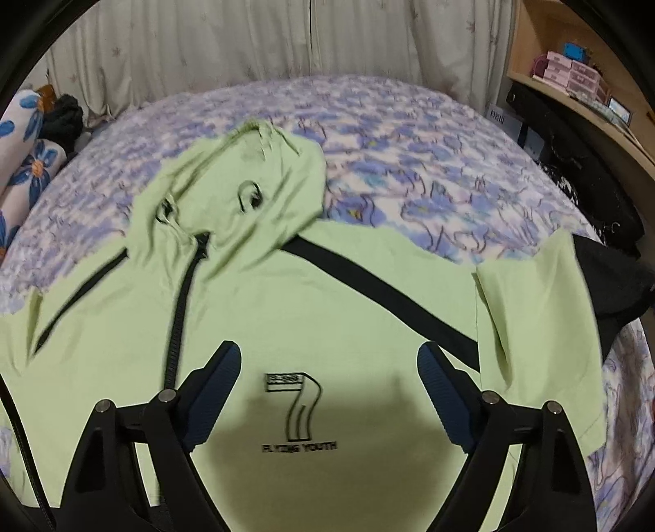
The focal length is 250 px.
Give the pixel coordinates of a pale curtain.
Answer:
(246, 53)

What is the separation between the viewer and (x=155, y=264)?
0.704 feet

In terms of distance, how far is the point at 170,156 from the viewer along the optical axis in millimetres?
362

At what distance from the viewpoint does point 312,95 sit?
1.839 feet

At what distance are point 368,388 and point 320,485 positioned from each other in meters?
0.075

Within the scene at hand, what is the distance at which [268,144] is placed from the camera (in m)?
0.332

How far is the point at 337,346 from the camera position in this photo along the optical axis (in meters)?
0.177

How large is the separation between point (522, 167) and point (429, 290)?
1.508 ft

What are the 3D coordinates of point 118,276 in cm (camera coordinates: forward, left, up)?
(20.0, 21.8, 0.1)

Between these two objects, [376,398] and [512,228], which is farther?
[512,228]

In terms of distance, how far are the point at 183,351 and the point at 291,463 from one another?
0.116m

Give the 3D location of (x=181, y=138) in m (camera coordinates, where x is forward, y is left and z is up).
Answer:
(0.404, 0.303, 0.290)

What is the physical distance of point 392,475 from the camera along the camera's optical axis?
0.392ft

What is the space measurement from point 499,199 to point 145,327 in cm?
47.8

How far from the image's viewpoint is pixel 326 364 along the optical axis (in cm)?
16.9

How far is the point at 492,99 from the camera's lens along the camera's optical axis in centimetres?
76.0

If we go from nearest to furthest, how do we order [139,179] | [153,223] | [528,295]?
[528,295], [153,223], [139,179]

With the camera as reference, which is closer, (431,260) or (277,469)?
(277,469)

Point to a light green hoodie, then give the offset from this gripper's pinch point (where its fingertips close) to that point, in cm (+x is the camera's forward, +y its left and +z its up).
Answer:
[307,295], offset (7.0, 1.4, 2.1)

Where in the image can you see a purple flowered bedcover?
[409, 143]
